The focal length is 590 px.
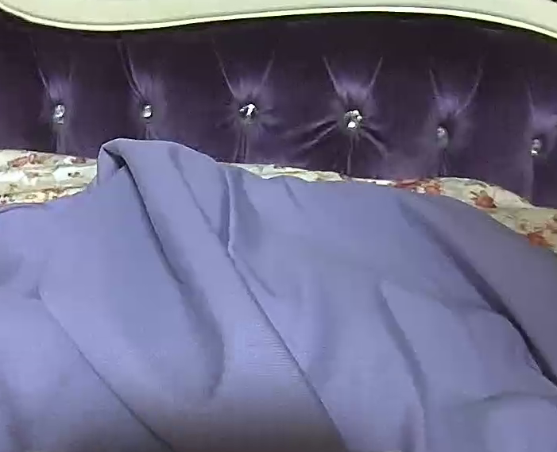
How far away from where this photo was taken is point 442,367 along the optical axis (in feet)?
0.584

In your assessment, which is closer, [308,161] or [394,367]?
[394,367]

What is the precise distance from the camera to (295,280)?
20.2 cm

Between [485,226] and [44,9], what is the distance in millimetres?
515

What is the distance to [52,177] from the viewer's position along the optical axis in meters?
0.480

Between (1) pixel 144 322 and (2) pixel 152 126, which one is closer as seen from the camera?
(1) pixel 144 322

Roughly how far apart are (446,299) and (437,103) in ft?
1.205

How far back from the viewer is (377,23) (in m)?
0.545

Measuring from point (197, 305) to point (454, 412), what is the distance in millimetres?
82

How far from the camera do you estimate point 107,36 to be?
1.862 feet

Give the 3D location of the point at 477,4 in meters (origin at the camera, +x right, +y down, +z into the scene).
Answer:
(0.201, -0.228, 0.544)

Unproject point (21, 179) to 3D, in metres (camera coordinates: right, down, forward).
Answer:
(-0.215, -0.045, 0.468)

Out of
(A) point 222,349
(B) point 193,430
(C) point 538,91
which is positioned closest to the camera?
(B) point 193,430

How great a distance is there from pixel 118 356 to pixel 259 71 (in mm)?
428

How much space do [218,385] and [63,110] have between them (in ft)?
1.634

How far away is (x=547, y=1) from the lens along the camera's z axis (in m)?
0.542

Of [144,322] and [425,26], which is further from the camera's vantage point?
[425,26]

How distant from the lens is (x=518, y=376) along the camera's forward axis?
18.4 cm

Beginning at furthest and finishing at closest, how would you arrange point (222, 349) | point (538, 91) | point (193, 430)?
point (538, 91) → point (222, 349) → point (193, 430)

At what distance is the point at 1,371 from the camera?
15.5 cm

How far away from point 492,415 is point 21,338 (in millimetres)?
145

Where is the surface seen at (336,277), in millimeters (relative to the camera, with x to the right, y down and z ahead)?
(20, 18, 208)

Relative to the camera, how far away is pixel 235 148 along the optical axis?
22.17 inches
